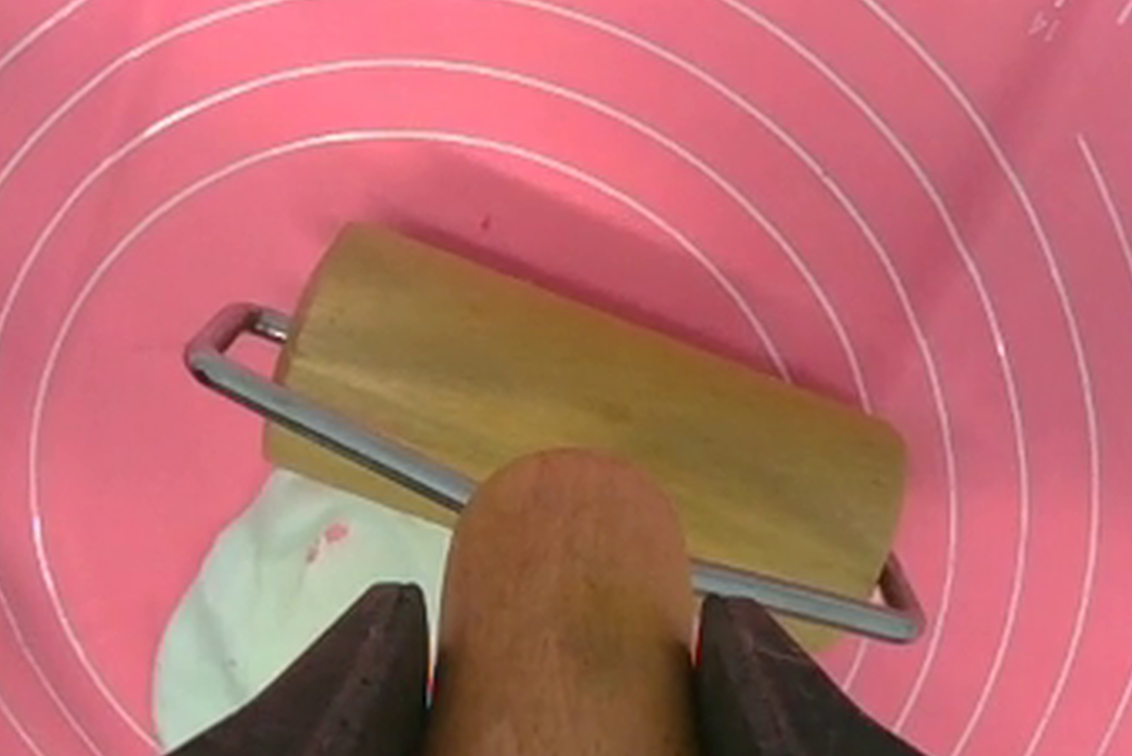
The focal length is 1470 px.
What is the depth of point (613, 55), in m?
0.234
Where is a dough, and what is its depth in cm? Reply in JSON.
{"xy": [314, 546], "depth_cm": 26.9}
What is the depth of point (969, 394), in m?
0.248
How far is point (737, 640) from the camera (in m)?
0.121
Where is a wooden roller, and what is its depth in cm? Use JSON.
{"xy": [441, 351], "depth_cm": 21.8}
